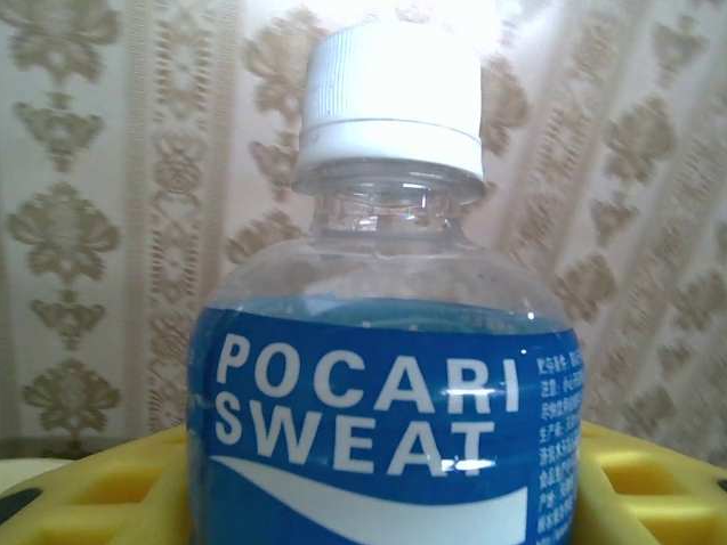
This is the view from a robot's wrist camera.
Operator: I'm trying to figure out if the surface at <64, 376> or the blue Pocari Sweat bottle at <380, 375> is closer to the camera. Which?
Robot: blue Pocari Sweat bottle at <380, 375>
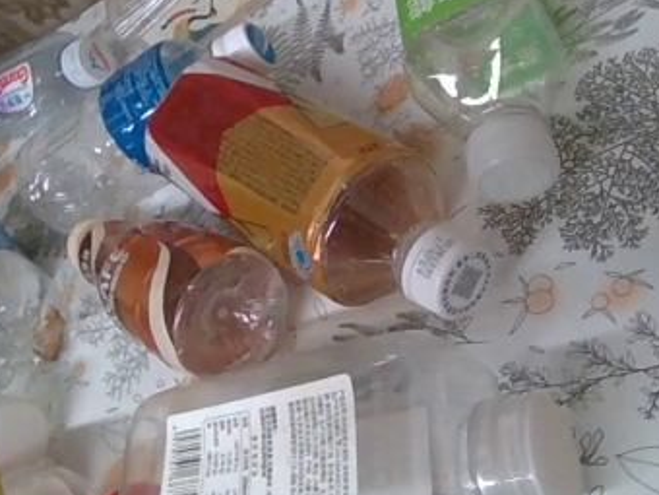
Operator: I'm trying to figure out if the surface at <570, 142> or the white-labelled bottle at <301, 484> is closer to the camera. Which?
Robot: white-labelled bottle at <301, 484>
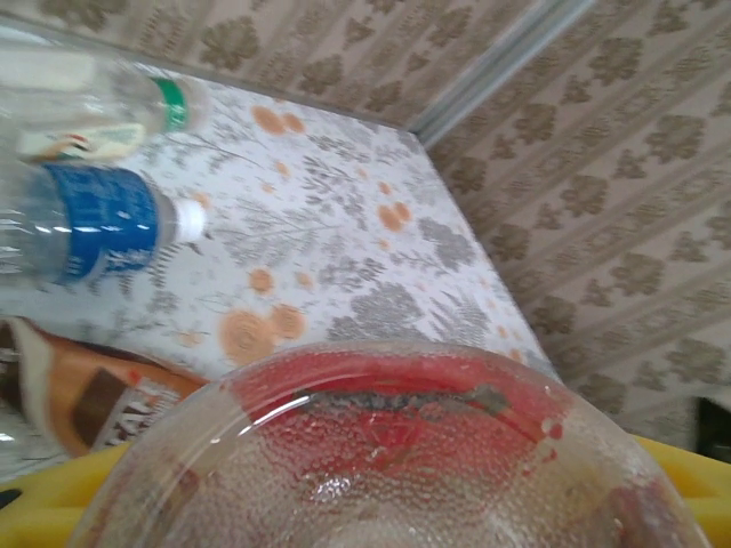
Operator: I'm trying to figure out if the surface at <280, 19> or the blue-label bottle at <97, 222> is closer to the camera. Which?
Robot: blue-label bottle at <97, 222>
